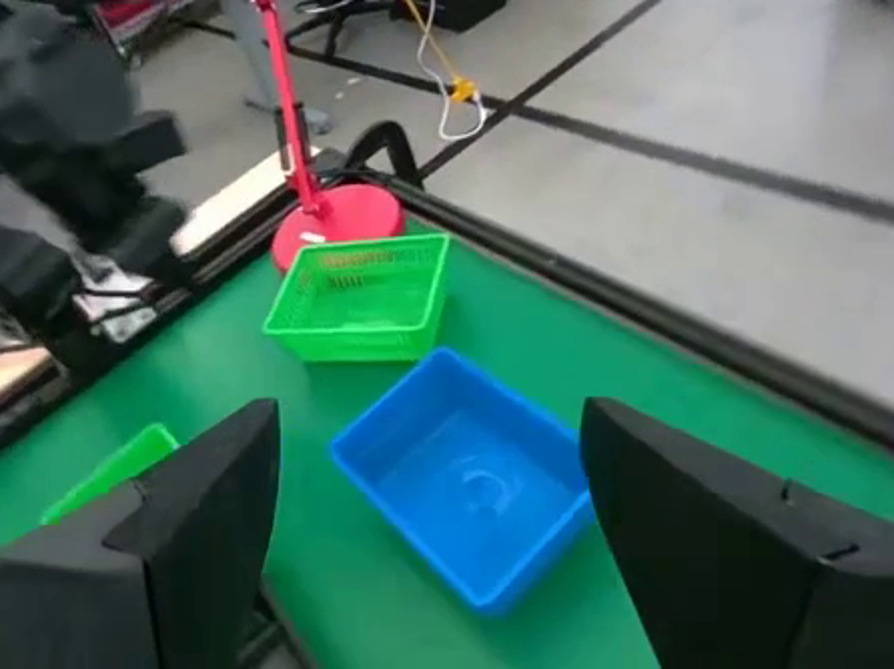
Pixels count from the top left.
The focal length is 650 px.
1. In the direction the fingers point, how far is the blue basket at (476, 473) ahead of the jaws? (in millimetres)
293
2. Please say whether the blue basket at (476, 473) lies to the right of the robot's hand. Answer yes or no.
yes
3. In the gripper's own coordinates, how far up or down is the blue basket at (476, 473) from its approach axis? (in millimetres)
down by 211
